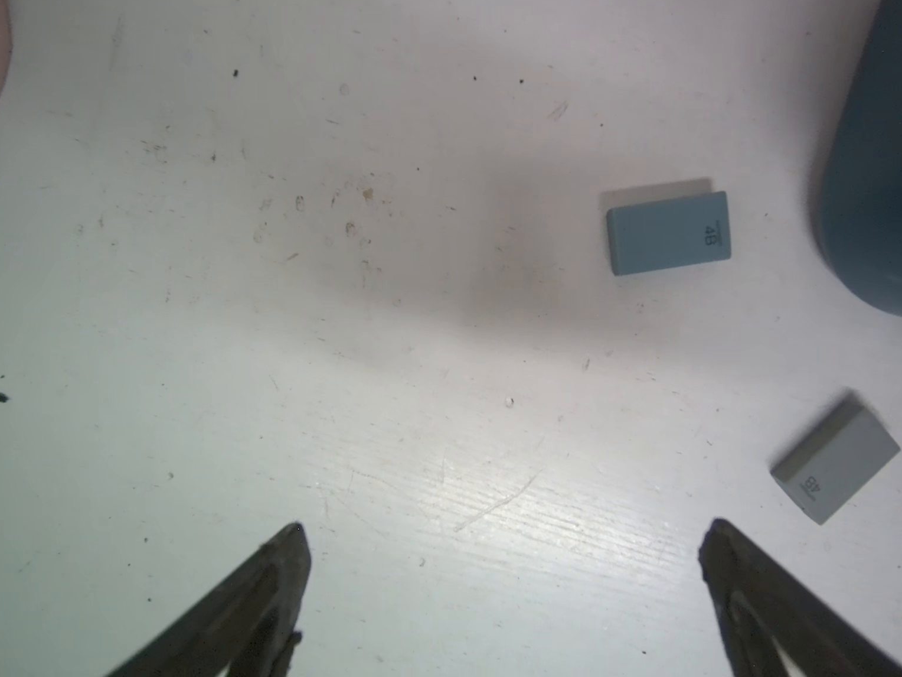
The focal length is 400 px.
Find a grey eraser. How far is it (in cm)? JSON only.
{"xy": [846, 449], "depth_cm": 16.1}
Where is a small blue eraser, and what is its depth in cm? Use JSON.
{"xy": [673, 232], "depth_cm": 15.2}
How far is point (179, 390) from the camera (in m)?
0.164
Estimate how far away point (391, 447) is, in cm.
16.8
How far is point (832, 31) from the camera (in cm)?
15.5
